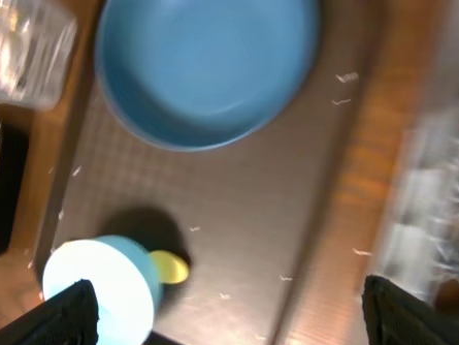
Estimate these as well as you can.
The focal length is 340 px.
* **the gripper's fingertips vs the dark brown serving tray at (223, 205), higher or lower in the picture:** lower
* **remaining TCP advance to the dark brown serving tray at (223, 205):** 9.1 in
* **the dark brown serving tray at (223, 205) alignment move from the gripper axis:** 0.1 in to the left / 3.5 in down
